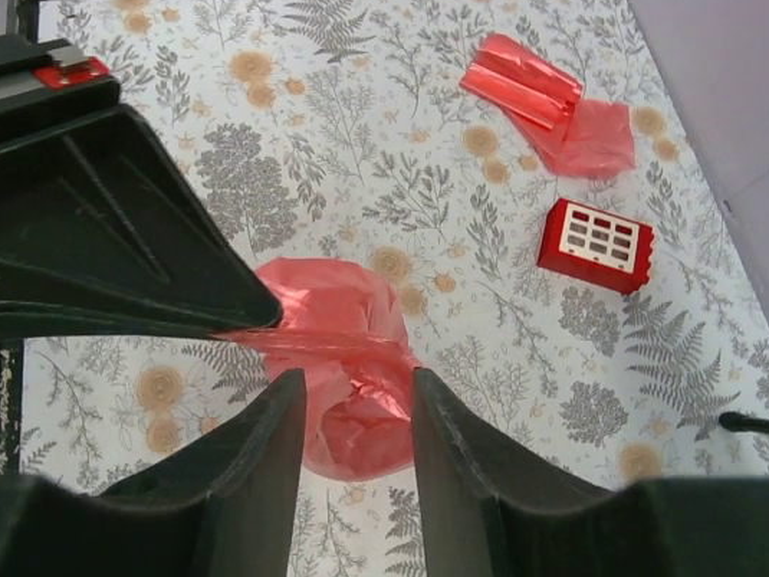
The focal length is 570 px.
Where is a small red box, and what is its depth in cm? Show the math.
Location: (594, 245)
Opposite edges: (545, 230), (649, 263)
Size in pixels = √((649 − 545)² + (263 − 230)²) = 109 px
Physical size ≈ 10.3 cm
Distance = focal length × physical size / size in pixels = 570 × 10.3 / 109 = 53.9 cm
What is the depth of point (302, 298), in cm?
18.9
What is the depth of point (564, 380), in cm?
51.9
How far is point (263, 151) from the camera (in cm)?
58.2
